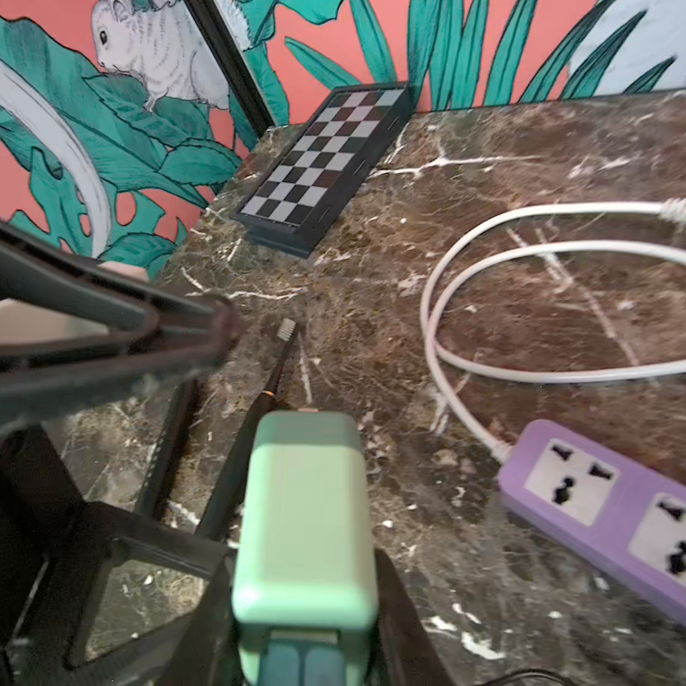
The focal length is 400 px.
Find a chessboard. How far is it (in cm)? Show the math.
Location: (310, 184)
Edge pixels: (263, 244), (388, 84)
Apparent size = sqrt((388 - 263)^2 + (244 - 84)^2) = 203 px
Real size ≈ 25.3 cm
Distance = focal length * real size / apparent size = 400 * 25.3 / 203 = 49.9 cm
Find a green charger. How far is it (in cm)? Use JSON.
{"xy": [306, 595], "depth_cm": 6.7}
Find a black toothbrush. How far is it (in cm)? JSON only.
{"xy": [227, 492], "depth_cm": 32.2}
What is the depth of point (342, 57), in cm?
55.1
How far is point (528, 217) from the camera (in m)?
0.355
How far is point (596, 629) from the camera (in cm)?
20.4
